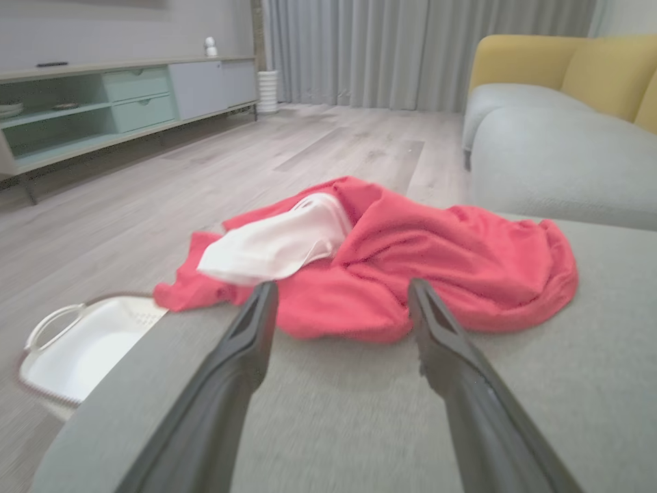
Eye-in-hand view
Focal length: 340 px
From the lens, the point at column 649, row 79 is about 129.5 cm away.
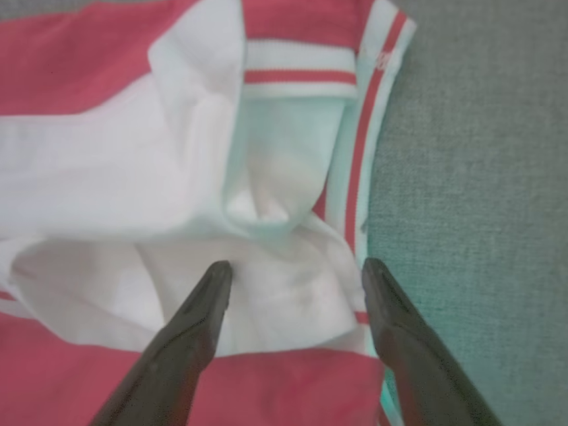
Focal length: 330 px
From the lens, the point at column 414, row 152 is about 11.9 cm away.
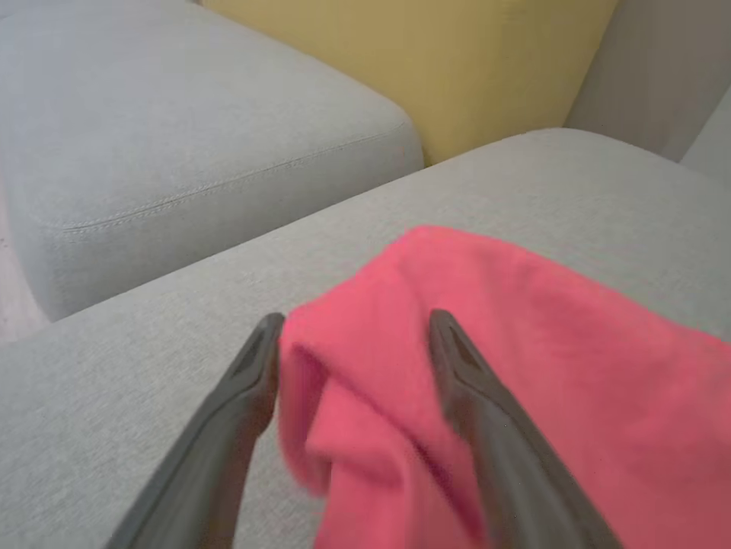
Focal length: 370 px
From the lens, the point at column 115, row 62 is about 64.1 cm away.
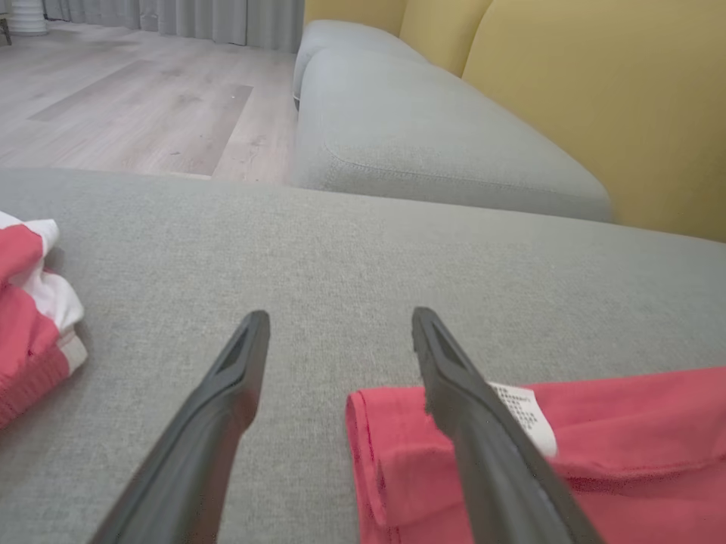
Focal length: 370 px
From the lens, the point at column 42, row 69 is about 176.8 cm away.
